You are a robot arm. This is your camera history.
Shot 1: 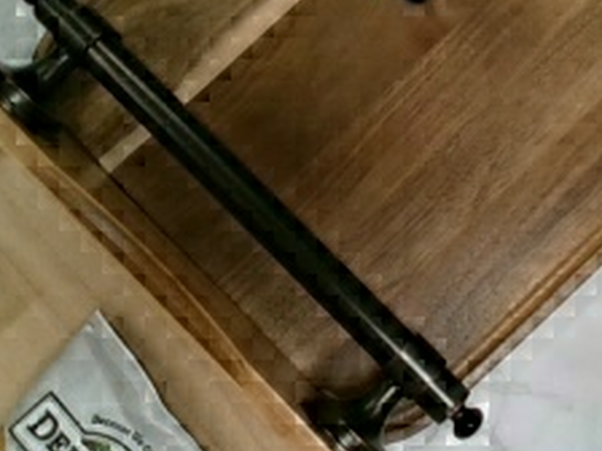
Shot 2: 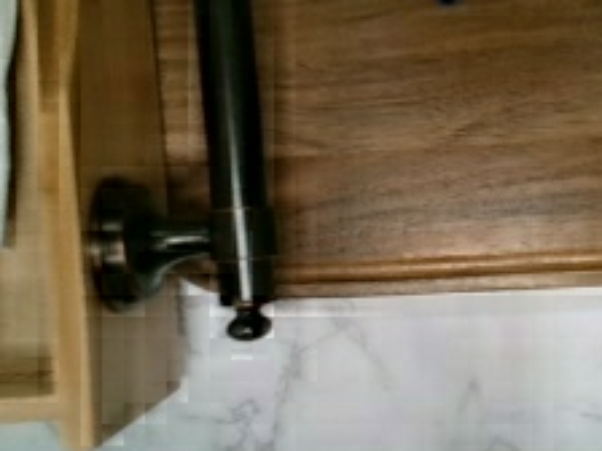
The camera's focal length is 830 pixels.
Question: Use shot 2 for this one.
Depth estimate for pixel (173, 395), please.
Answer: By my estimate, pixel (173, 395) is 15.7 inches from the camera.

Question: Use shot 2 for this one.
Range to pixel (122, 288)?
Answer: From where the picture was taken, pixel (122, 288) is about 11.8 inches away.

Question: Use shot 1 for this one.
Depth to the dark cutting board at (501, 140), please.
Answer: The dark cutting board at (501, 140) appears at a camera distance of 17.6 inches.

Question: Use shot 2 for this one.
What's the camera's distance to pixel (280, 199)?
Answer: The camera depth at pixel (280, 199) is 14.7 inches.

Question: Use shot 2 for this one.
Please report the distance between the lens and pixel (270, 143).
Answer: Pixel (270, 143) is at a depth of 14.7 inches.

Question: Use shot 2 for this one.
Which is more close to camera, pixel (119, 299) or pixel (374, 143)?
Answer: Looking at pixel (119, 299) and pixel (374, 143), the camera sits closer to pixel (119, 299).

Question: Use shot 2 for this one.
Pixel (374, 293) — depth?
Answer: Pixel (374, 293) has a depth from the camera of 14.5 inches.

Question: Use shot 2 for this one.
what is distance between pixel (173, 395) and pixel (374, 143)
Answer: Going straight from pixel (173, 395) to pixel (374, 143) covers 6.0 inches.

